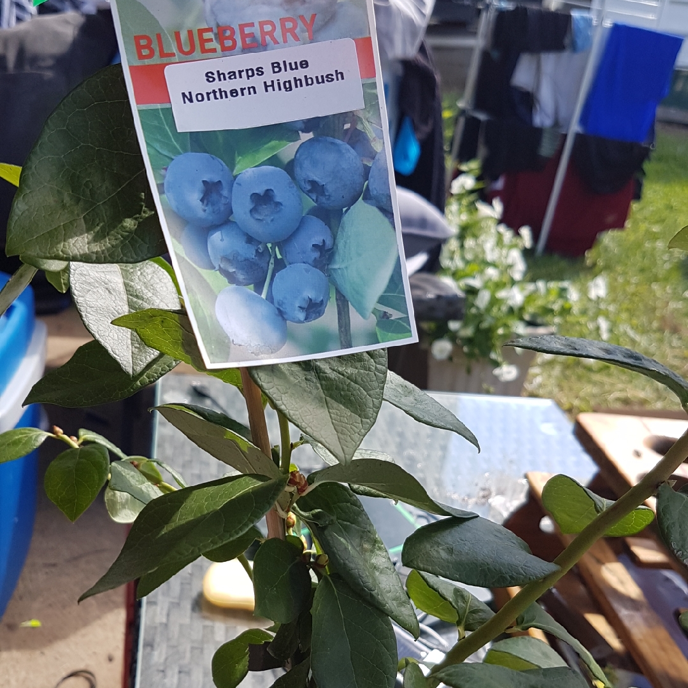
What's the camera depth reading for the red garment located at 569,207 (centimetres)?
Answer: 479 cm
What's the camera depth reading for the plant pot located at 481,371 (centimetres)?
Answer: 310 cm
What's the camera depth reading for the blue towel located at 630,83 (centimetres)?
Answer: 434 cm
